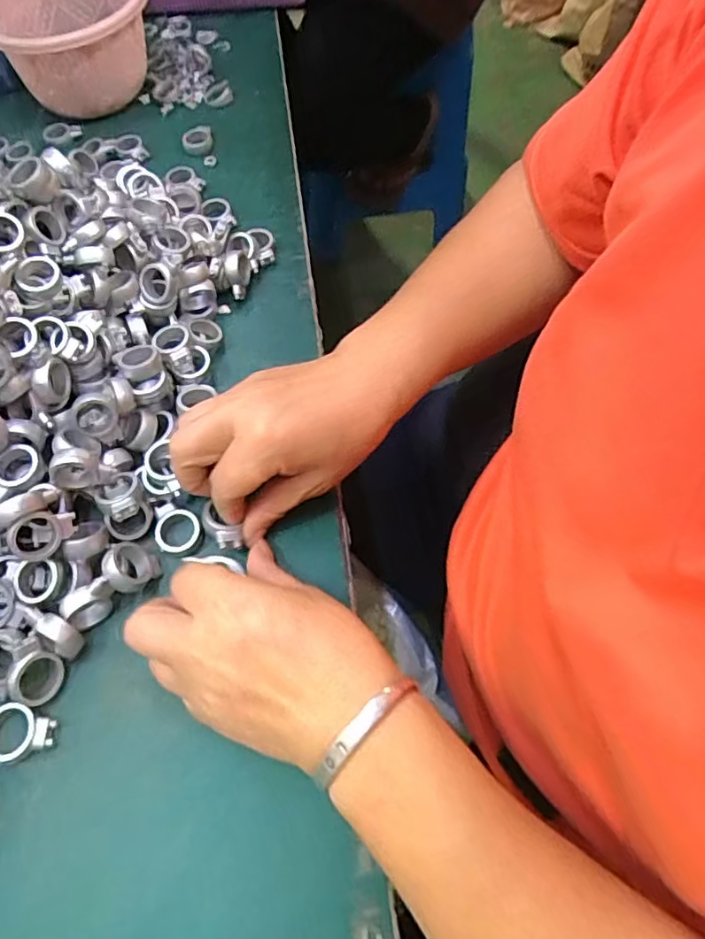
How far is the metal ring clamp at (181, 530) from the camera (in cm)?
33.7
